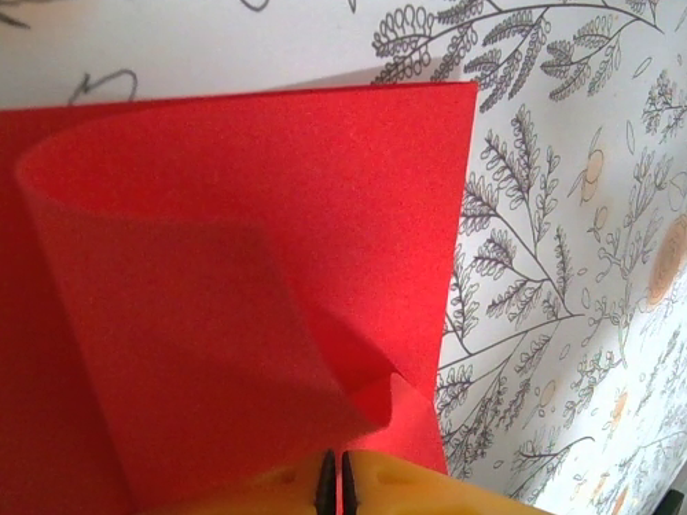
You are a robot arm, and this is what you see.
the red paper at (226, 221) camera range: 2.5 in
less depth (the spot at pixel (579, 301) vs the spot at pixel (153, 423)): the spot at pixel (153, 423)
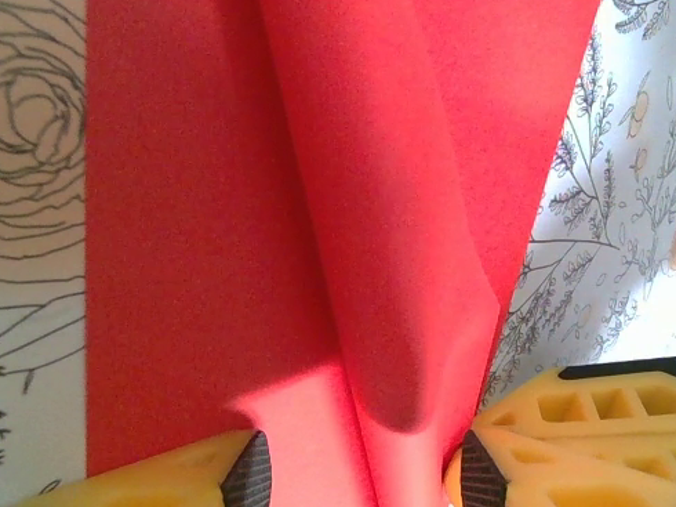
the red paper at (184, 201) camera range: 2.8 in
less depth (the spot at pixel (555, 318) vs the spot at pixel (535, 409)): the spot at pixel (535, 409)
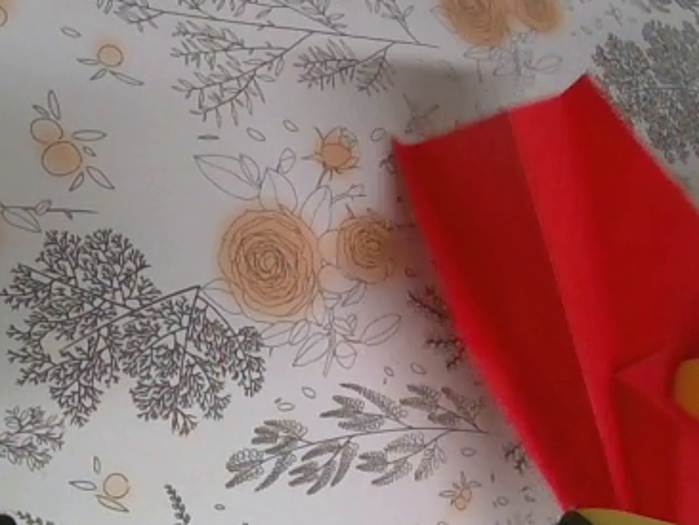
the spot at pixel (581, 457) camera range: 9.8 in
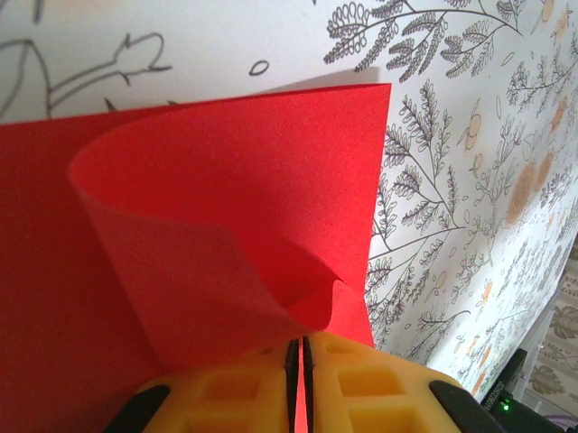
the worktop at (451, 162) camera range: 5.1 in
